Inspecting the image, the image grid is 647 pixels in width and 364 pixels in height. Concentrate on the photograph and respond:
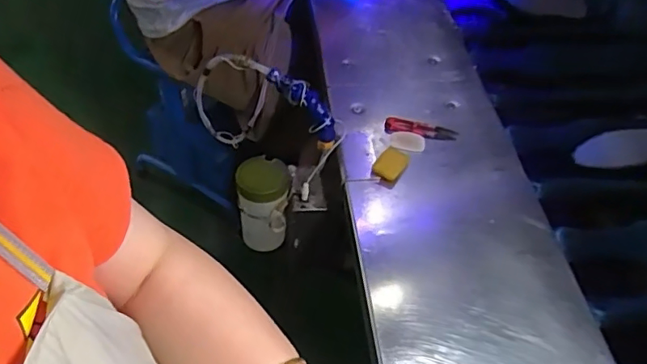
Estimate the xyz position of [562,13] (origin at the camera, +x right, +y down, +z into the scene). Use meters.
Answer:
(0.440, -0.313, 1.055)

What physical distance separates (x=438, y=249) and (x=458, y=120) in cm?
22.4

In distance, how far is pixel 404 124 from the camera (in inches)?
30.51

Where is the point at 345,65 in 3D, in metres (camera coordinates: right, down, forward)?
(0.034, -0.190, 0.877)

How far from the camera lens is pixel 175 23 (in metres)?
1.054

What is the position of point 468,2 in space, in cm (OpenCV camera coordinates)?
(27.9, -35.0, 108.3)

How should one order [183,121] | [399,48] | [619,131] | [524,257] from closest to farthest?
1. [524,257]
2. [619,131]
3. [399,48]
4. [183,121]

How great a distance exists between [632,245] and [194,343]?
64.4cm

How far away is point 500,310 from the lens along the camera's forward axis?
0.591 metres

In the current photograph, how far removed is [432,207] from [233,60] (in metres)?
0.319

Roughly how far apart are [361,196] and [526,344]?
0.841 ft

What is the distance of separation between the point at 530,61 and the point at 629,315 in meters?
0.489

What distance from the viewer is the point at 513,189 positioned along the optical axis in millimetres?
712

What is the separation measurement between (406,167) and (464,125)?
0.124 meters

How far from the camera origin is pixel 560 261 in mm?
651

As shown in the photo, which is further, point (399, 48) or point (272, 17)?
point (272, 17)

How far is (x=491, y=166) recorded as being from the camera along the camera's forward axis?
734 millimetres

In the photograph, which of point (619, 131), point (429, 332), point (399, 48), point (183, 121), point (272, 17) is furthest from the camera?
point (183, 121)

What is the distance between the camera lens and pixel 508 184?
0.715 meters

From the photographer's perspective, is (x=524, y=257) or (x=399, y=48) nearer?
(x=524, y=257)

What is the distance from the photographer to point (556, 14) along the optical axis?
3.442 feet

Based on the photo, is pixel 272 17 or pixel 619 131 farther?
pixel 272 17

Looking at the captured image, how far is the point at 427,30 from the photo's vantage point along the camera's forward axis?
0.935 metres
